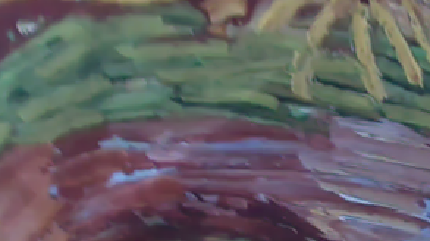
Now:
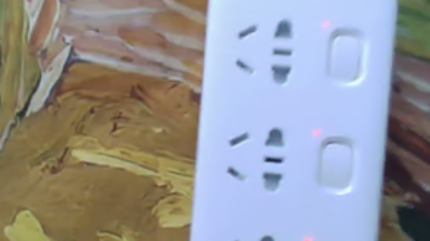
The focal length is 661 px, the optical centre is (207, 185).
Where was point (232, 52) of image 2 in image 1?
out of view
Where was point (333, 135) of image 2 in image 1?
out of view
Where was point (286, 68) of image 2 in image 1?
out of view
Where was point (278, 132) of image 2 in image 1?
out of view
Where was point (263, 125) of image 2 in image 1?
out of view
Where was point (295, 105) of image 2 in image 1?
out of view
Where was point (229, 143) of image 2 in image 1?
out of view
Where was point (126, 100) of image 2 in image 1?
out of view
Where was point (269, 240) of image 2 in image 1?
out of view
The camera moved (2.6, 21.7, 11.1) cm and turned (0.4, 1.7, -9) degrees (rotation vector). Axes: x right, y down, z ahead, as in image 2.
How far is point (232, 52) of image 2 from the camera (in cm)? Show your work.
In image 1: out of view, so can't triangulate
Estimated depth ≈ 26.0 cm
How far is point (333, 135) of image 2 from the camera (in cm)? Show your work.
In image 1: out of view, so can't triangulate
Estimated depth ≈ 26.1 cm
